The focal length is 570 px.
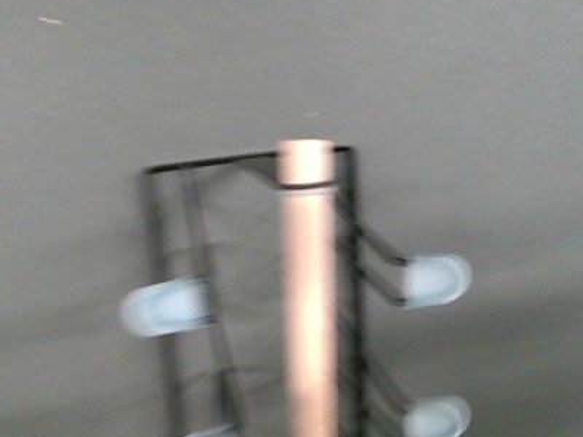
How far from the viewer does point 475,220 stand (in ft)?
1.31

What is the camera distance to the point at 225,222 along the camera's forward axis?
1.196 feet

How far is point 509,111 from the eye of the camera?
392 mm

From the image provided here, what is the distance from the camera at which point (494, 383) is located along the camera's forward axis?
0.42 metres

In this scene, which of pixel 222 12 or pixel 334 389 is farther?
pixel 334 389

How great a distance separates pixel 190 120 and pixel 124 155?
0.05 meters

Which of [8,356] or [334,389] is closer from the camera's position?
[8,356]

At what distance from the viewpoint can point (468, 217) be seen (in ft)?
1.30

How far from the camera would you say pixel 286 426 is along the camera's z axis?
1.280ft

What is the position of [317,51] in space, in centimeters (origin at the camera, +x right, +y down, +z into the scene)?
(1.5, -10.3, 36.3)

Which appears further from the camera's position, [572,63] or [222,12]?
[572,63]

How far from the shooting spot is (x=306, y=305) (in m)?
0.20

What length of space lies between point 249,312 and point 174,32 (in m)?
0.18

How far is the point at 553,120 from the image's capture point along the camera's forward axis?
39.9 cm

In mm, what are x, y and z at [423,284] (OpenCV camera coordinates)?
(57, 29, 248)

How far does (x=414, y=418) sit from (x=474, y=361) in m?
0.19

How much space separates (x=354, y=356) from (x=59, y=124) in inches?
9.72

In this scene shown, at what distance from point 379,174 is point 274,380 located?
157 millimetres

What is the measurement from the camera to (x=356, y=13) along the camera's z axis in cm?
36.5

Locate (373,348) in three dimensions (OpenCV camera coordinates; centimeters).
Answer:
(5.8, 9.2, 39.6)

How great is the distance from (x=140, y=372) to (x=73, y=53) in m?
0.20
